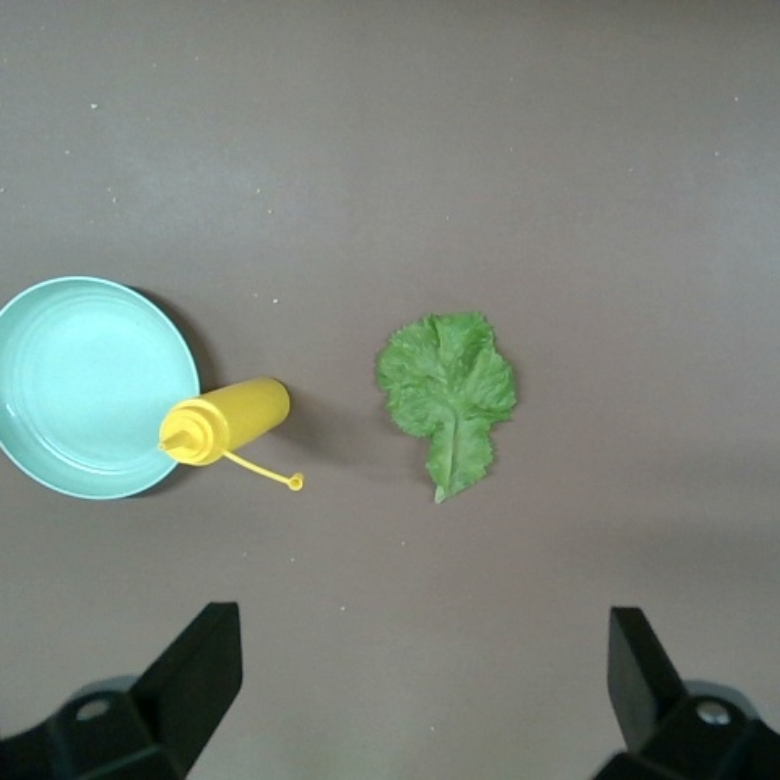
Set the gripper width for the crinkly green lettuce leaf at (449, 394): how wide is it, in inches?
I'd estimate 4.4 inches.
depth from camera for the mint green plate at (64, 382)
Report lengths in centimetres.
Close to 56.5 centimetres.
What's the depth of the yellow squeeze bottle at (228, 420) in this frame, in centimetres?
Its depth is about 44.7 centimetres.
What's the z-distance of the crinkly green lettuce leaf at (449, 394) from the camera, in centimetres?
Looks like 54.9 centimetres.
